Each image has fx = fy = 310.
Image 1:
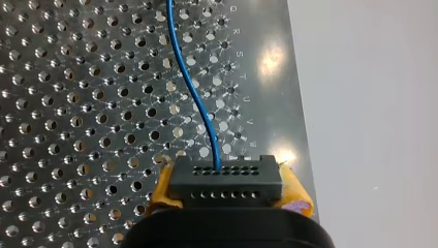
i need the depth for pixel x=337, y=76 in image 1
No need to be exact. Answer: 0.28 m.
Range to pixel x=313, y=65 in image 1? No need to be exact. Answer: 0.28 m.
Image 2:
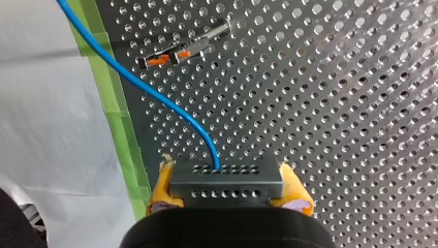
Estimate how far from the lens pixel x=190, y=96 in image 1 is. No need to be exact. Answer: 0.27 m.
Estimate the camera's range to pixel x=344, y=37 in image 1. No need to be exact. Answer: 0.29 m.
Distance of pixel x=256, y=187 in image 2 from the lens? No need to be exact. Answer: 0.11 m.
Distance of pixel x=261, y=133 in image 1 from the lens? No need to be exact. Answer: 0.27 m.
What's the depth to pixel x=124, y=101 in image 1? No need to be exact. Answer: 0.26 m.
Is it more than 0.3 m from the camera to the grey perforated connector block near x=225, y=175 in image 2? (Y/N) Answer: N.
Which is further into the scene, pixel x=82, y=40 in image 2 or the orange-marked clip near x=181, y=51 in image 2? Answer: Pixel x=82, y=40 in image 2.
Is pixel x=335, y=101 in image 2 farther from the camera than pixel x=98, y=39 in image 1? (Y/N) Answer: Y.
